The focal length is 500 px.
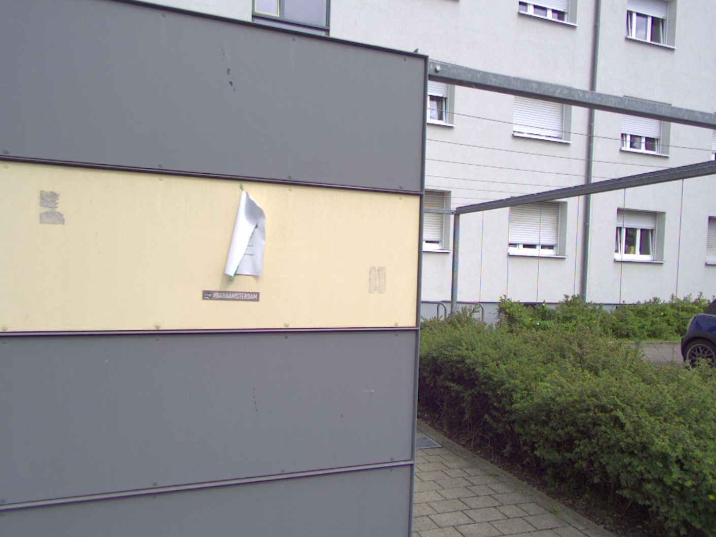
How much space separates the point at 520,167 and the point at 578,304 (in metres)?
3.44

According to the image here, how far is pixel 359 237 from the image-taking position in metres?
2.04

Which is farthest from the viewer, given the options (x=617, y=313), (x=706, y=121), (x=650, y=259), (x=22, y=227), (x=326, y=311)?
(x=650, y=259)

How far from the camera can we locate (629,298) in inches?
504

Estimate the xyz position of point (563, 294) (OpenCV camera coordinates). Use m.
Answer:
(4.93, 0.61, 12.22)

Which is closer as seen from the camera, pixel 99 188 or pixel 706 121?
pixel 99 188

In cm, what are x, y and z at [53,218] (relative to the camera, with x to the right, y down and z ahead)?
(-102, -16, 164)

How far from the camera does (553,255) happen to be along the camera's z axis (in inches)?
509

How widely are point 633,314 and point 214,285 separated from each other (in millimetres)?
12818

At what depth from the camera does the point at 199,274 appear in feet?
5.68

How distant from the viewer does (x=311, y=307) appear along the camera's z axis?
1923 millimetres

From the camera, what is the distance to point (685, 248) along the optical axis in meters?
14.7

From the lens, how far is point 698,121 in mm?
2728

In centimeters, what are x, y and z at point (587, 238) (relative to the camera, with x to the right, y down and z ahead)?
(596, -75, 1333)

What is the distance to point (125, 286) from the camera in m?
1.64

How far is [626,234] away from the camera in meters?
15.7

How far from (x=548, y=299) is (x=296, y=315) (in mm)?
12228

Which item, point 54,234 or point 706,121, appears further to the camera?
point 706,121

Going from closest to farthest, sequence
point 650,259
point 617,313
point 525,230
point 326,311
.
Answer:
point 326,311 → point 617,313 → point 525,230 → point 650,259

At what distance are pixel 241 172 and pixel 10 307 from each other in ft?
2.80

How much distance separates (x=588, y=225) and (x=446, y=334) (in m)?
9.97

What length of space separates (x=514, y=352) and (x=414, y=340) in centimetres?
131
